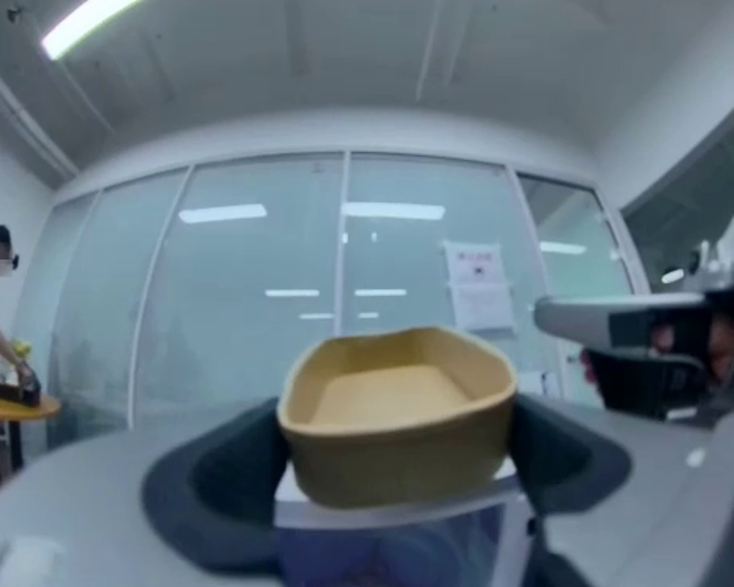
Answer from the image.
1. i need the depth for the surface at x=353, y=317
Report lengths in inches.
40.2 in
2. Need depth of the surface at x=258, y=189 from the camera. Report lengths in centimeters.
124.2 cm
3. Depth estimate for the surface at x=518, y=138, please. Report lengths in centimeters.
145.3 cm
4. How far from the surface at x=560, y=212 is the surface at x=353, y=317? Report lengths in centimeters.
155.4 cm
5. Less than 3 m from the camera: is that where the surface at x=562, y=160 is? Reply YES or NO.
YES
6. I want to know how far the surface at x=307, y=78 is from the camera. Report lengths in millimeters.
1647 mm
